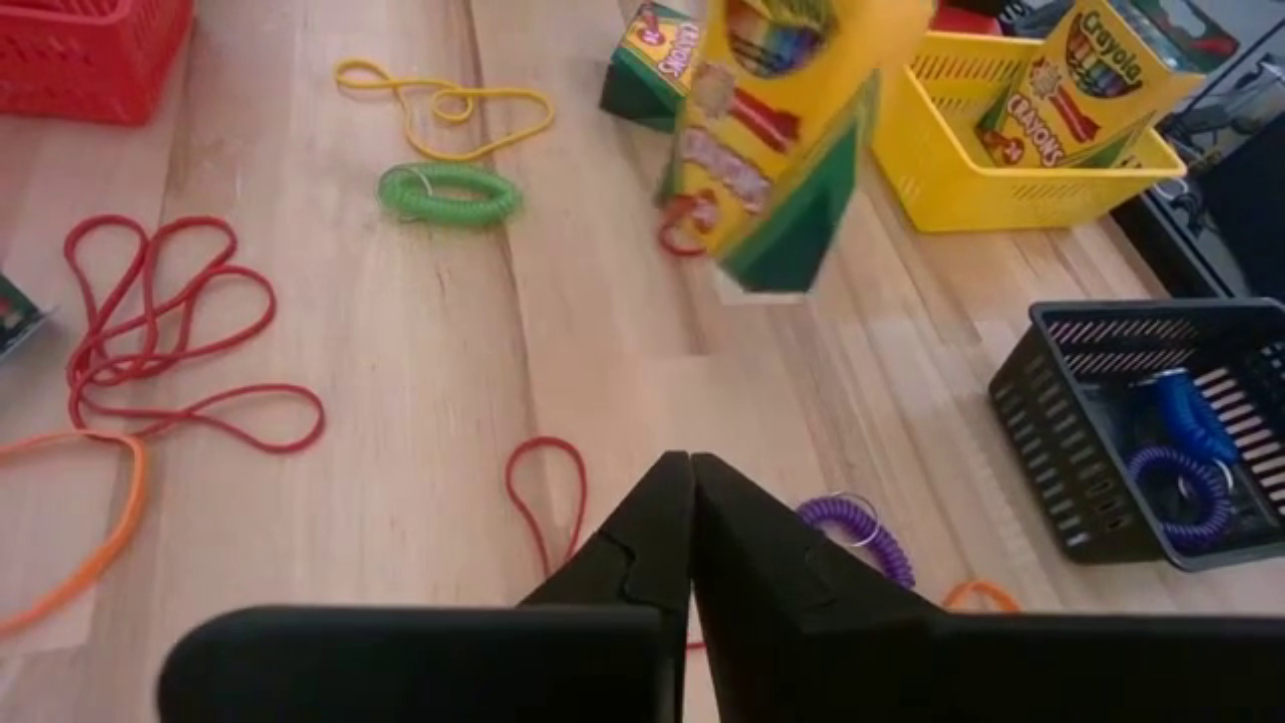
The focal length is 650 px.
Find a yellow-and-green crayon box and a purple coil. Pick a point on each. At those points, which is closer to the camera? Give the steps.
Yellow-and-green crayon box: at (1131, 51), depth ≈ 33.1 cm
Purple coil: at (836, 511), depth ≈ 25.6 cm
Depths: 25.6 < 33.1
Answer: purple coil
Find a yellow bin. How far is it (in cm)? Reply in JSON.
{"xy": [960, 193], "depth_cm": 32.8}
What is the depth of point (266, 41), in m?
0.33
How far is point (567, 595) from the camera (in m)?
0.06
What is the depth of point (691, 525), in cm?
8.1
